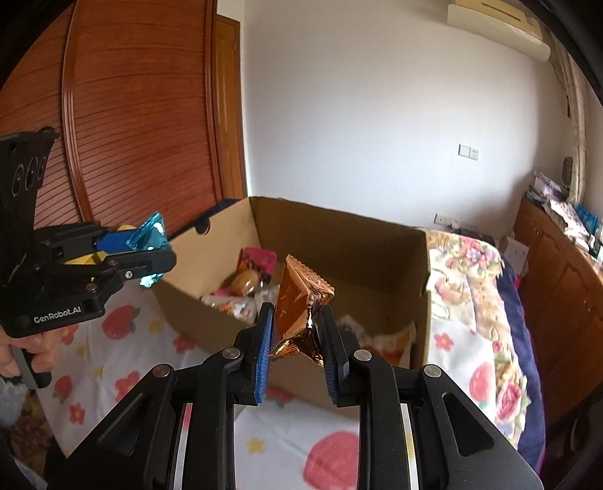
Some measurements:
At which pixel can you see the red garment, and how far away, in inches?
I can't tell, because I don't see any red garment.
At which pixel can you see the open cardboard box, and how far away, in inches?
column 339, row 241, 14.4 inches
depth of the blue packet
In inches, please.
Estimated at 6.6 inches.
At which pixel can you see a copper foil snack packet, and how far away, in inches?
column 302, row 302, 4.3 inches
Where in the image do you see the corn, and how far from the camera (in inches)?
This photo doesn't show any corn.
